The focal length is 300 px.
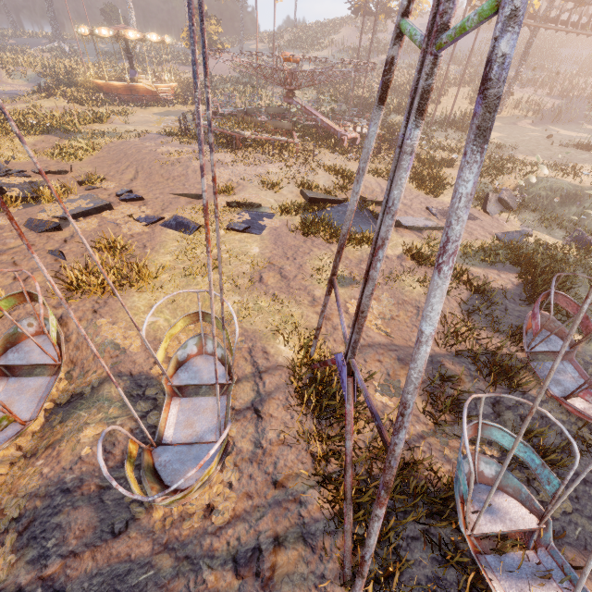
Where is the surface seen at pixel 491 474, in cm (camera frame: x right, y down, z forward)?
(237, 217, 359)

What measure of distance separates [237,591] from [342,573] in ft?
3.57

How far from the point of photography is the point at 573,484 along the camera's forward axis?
288cm

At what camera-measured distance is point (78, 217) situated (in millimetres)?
8727

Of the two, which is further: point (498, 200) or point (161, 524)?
point (498, 200)

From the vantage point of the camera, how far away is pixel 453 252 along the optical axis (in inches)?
50.9

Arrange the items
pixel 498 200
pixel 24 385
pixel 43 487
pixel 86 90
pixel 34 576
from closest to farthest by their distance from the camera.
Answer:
pixel 34 576 < pixel 43 487 < pixel 24 385 < pixel 498 200 < pixel 86 90

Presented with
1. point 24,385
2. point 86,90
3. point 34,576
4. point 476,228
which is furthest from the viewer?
point 86,90

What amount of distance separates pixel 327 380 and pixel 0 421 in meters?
4.09

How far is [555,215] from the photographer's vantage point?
463 inches

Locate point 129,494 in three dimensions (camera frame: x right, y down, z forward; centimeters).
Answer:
(-133, 158, 236)

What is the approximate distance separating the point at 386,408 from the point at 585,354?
436 cm

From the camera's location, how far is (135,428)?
13.8 ft

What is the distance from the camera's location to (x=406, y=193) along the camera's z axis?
12.6 m

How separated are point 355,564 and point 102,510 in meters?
2.86

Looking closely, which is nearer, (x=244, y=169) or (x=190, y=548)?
(x=190, y=548)

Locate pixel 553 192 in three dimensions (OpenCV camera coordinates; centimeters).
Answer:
(1047, -419, 1203)

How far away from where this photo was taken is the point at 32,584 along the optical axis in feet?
9.48

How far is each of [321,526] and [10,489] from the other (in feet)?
12.8

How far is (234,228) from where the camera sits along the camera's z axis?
8.66 m

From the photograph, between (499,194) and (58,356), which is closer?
(58,356)

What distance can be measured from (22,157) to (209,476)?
15933 millimetres

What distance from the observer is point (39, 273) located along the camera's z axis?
21.5 ft
